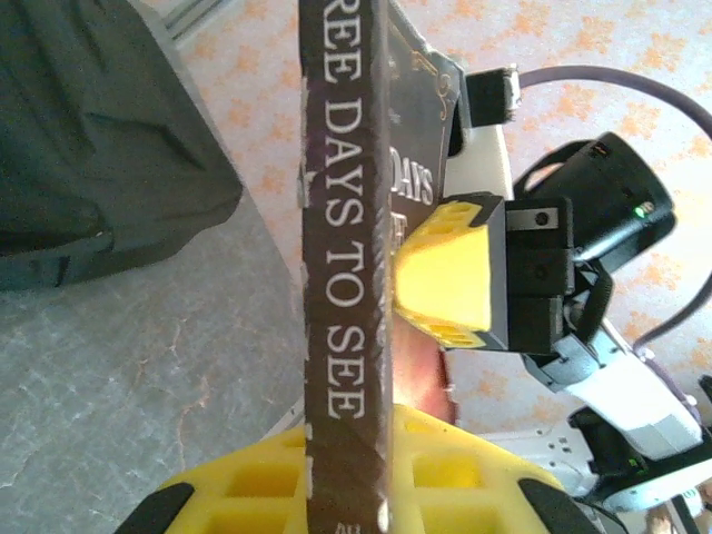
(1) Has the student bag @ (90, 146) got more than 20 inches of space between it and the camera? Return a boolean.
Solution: False
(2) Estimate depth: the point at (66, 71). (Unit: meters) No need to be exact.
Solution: 0.31
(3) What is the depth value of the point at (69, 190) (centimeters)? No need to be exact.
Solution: 30
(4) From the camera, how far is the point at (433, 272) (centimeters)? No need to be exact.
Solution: 13
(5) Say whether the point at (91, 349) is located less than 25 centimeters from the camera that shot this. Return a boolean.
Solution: False
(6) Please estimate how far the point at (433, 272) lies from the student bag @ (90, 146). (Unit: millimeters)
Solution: 296
